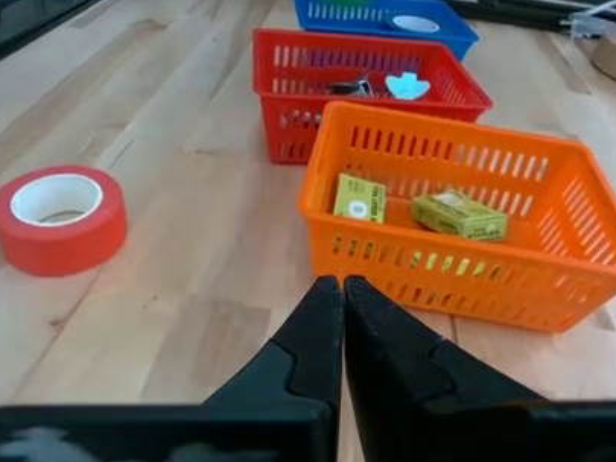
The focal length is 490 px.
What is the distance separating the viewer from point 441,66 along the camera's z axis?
37.9 cm

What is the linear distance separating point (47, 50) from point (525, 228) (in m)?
0.421

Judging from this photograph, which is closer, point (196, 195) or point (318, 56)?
point (196, 195)

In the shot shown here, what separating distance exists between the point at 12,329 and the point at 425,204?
0.217 meters

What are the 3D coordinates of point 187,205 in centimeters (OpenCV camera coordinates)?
(-7.1, -1.5, 29.4)

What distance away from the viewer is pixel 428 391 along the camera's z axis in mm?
60

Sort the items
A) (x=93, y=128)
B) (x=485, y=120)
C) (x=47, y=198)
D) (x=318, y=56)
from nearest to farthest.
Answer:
1. (x=47, y=198)
2. (x=93, y=128)
3. (x=318, y=56)
4. (x=485, y=120)

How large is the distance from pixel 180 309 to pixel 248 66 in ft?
0.957

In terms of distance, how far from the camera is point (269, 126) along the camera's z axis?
315 mm

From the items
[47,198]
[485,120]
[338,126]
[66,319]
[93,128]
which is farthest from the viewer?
[485,120]

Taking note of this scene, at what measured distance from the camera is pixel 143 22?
516 millimetres

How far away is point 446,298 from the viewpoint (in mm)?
239

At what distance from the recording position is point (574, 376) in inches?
9.15

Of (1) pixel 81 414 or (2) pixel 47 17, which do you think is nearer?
(1) pixel 81 414

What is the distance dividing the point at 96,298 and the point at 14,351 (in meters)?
0.040

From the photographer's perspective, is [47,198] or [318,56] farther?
[318,56]

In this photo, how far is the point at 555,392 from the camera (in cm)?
22.4

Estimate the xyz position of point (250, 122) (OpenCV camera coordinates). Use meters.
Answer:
(-0.044, -0.083, 0.377)

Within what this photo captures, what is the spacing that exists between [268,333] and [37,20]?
0.444 m

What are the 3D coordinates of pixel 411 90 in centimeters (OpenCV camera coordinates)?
(7.5, -10.2, 35.7)

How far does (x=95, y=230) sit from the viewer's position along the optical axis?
0.782 feet

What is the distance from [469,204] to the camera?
0.278 meters

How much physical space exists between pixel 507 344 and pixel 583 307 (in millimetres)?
38
